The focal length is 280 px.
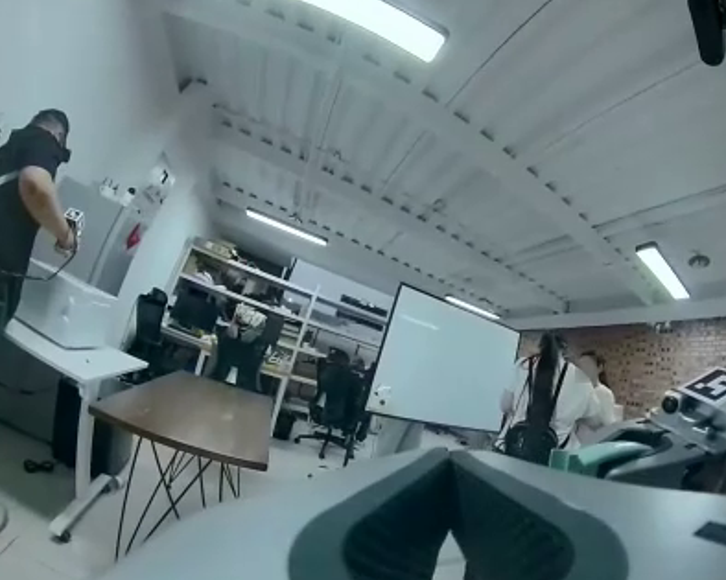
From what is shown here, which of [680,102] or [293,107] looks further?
[293,107]

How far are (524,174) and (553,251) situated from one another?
171.2 cm

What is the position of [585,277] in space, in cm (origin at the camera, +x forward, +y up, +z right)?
(358.7, 25.0, 356.0)

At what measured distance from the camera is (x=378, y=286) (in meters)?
6.439

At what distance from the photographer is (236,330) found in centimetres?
323.4

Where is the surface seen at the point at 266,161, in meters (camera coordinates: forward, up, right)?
(3.594, 1.652, -1.316)

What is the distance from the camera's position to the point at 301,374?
5325 millimetres

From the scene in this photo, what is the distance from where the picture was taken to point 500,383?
2337mm

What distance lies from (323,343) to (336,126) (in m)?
4.721

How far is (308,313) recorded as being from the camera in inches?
199.48

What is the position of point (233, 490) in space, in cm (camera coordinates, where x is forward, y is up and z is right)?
(184.8, -144.9, -106.0)

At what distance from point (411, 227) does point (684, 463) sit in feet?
13.466

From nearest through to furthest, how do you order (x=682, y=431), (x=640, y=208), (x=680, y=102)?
(x=682, y=431) → (x=680, y=102) → (x=640, y=208)

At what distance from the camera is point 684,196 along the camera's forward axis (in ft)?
4.721

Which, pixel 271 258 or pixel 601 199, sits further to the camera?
pixel 271 258

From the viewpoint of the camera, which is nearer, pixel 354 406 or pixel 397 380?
pixel 397 380

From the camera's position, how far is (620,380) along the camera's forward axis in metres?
3.004

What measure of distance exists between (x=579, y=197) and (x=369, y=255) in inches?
167.77

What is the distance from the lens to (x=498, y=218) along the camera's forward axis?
3.251 meters

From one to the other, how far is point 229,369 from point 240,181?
3281mm

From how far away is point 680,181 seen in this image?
136.4 centimetres

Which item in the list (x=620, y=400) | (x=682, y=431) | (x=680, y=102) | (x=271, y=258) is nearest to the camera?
(x=682, y=431)

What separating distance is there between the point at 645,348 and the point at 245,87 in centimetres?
634.1
